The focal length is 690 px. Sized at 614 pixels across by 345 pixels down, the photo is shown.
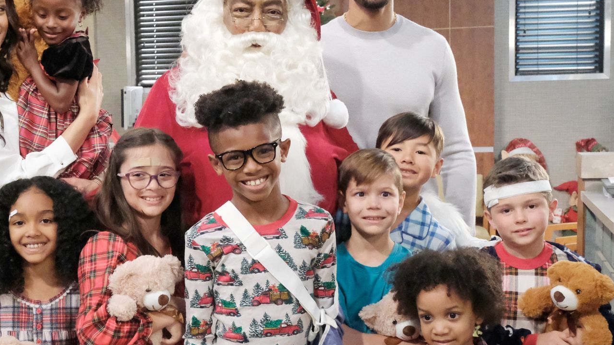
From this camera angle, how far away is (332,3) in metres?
6.90

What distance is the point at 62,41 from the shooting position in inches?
85.0

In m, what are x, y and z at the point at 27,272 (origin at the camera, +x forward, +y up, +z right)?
(1.92, -0.29, -0.80)

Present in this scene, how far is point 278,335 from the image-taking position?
1.72m

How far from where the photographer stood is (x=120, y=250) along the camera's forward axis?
1853mm

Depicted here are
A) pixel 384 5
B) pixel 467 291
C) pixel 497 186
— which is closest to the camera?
pixel 467 291

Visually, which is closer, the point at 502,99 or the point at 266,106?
the point at 266,106

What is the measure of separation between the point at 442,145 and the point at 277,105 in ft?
2.39

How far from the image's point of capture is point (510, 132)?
279 inches

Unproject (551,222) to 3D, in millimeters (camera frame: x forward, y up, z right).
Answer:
(6072, -435, 2118)

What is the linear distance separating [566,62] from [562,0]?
2.03ft

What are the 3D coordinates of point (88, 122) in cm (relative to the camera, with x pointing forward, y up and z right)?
(209, 16, -67)

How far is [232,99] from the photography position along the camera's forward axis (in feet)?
5.71

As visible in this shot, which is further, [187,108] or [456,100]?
[456,100]

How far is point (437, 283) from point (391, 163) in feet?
1.33

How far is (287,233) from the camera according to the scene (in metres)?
1.76

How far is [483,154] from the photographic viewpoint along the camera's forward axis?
686 cm

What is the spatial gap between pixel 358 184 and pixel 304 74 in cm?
45

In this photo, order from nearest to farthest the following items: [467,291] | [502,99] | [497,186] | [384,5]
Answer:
[467,291] < [497,186] < [384,5] < [502,99]

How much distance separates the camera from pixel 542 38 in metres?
7.10

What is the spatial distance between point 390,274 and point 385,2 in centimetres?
131

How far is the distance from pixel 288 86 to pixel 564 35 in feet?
18.6
